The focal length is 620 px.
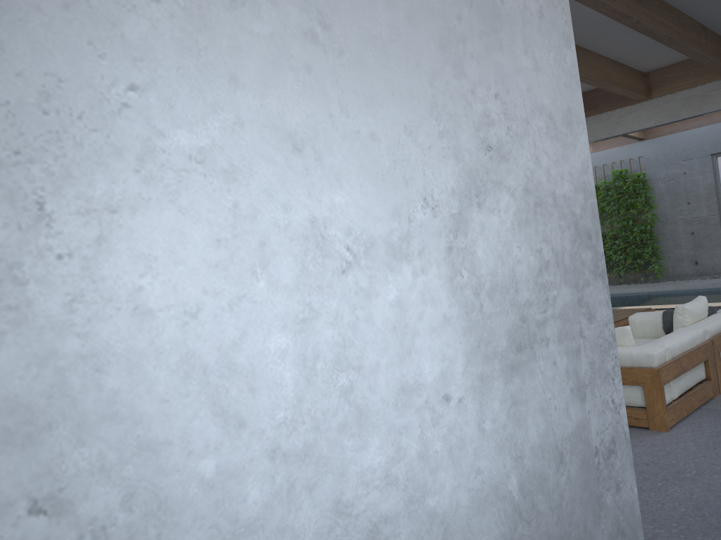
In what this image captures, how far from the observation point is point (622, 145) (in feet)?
45.5

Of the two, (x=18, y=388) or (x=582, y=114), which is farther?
(x=582, y=114)

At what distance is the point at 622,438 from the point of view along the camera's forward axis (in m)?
1.81

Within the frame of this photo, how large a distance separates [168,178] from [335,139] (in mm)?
349

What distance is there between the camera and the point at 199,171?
3.19ft

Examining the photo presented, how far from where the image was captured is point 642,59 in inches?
335

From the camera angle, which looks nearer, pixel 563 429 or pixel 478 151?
pixel 478 151

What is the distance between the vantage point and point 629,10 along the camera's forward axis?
6106mm

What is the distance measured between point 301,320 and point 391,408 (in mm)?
270

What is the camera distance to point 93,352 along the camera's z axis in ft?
2.76

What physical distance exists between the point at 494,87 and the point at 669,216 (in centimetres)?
1324

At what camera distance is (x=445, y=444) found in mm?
1295

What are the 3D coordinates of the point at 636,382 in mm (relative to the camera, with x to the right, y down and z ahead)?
(1842, 749, 4162)

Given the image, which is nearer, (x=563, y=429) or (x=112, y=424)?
(x=112, y=424)

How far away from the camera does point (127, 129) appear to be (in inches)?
35.4

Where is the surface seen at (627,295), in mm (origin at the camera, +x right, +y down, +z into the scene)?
(5320, 513, 12464)

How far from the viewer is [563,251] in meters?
1.68

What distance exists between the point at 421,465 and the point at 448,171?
63cm

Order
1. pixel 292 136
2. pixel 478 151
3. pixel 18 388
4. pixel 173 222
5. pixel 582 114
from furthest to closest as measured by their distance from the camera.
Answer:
pixel 582 114 > pixel 478 151 > pixel 292 136 > pixel 173 222 > pixel 18 388

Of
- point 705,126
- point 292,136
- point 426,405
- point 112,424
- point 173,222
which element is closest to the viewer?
point 112,424

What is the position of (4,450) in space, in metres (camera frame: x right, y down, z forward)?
(-0.43, 0.22, 0.76)

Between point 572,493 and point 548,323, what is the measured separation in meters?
0.44

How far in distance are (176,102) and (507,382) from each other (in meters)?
0.95
